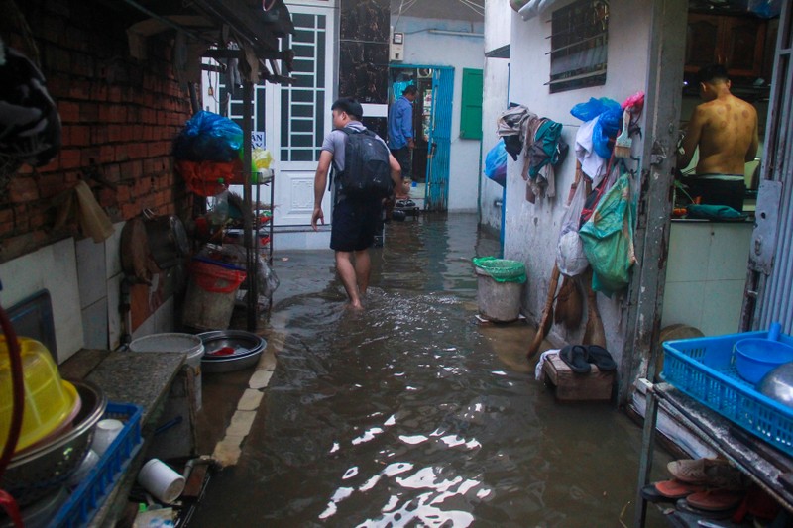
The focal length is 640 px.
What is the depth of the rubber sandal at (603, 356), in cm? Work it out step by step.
Opposite edges: (587, 359), (614, 359)
Physical span ≈ 19.6 cm
Span in the image = 614 − 587 = 27 px
Depth = focal length × physical span ÷ span in the image = 640 × 19.6 ÷ 27 = 464.6 cm
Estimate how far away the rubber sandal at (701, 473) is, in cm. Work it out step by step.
Opposite edges: (667, 469), (744, 477)
Physical span ≈ 36.1 cm
Span in the image = √((744 − 667)² + (477 − 469)²) = 77 px
Depth = focal length × physical span ÷ span in the image = 640 × 36.1 ÷ 77 = 300.1 cm
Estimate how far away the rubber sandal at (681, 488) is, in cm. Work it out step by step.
Opposite edges: (655, 488), (702, 488)
Physical span ≈ 21.8 cm
Span in the image = 702 − 655 = 47 px
Depth = focal length × physical span ÷ span in the image = 640 × 21.8 ÷ 47 = 296.9 cm
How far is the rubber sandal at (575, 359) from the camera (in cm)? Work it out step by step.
Opposite edges: (559, 357), (588, 357)
Physical span ≈ 20.9 cm
Span in the image = 588 − 559 = 29 px
Depth = focal length × physical span ÷ span in the image = 640 × 20.9 ÷ 29 = 461.2 cm
